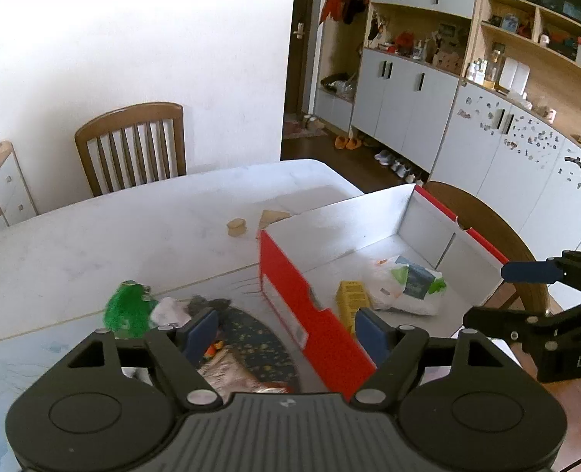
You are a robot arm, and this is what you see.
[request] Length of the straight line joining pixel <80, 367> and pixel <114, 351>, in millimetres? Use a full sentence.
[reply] From pixel <80, 367> to pixel <114, 351> it is 14 mm.
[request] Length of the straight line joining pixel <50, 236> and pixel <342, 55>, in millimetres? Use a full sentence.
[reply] From pixel <50, 236> to pixel <342, 55> it is 2955 mm.
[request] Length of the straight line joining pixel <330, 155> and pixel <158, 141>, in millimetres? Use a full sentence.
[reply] From pixel <330, 155> to pixel <158, 141> it is 1653 mm.
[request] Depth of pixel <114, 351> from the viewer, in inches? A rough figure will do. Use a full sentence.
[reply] The estimated depth of pixel <114, 351> from the camera is 3 in.
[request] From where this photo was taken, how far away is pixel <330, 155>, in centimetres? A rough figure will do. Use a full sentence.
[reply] Along the camera's viewing axis, pixel <330, 155> is 240 cm out.
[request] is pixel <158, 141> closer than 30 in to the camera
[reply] nope
